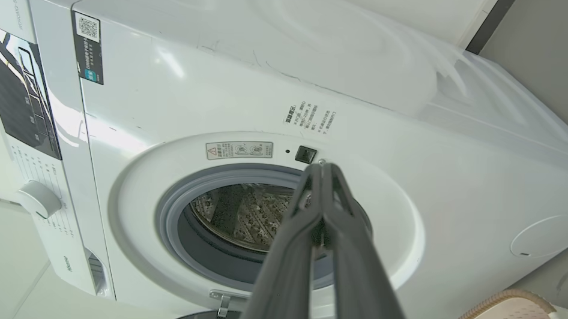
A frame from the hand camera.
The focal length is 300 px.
The surface at (555, 214) and the surface at (197, 101) are 49.0 cm apart.
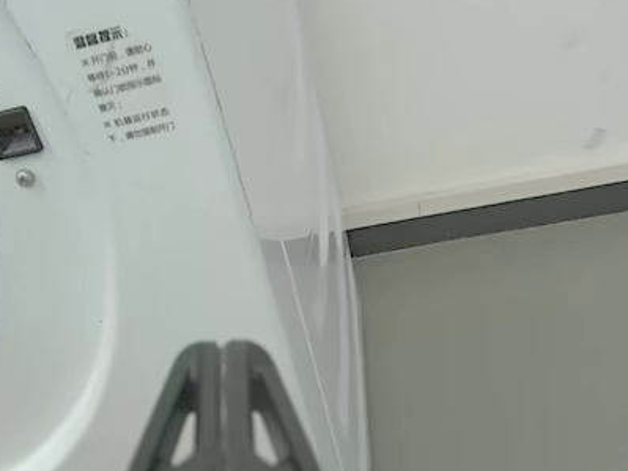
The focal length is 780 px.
The surface at (114, 3) and the surface at (498, 296) are 72.3 cm apart.
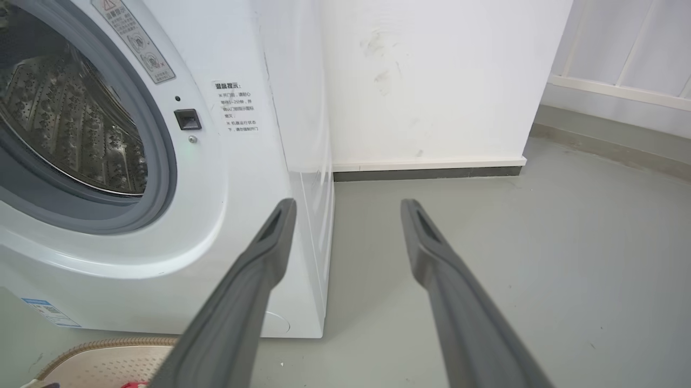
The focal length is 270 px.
The surface at (330, 333) and the surface at (591, 53) are 148.6 cm apart.
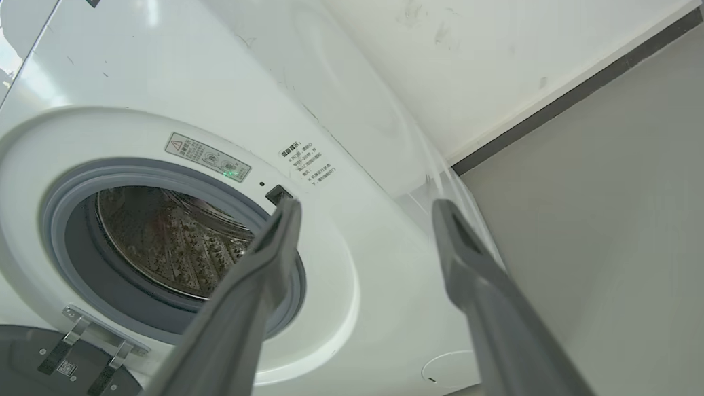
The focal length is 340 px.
The surface at (616, 114) and the surface at (191, 185) are 88.6 cm apart.
